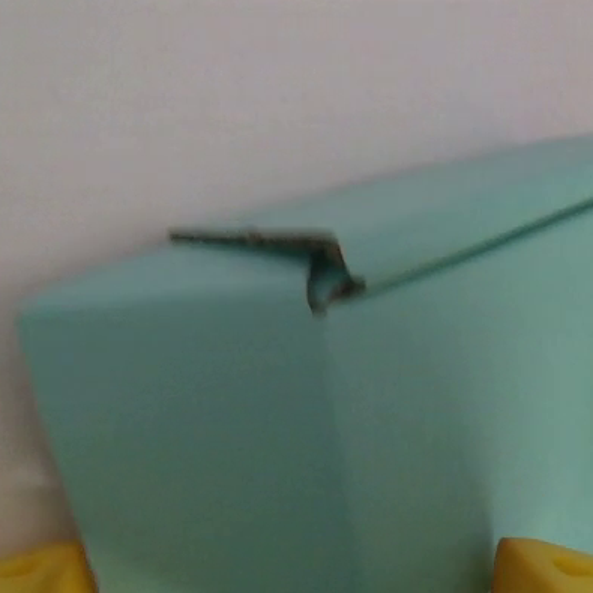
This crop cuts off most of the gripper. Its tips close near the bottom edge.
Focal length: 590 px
whats the distance gripper tips -> the teal paper box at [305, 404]
(in inches) 1.6
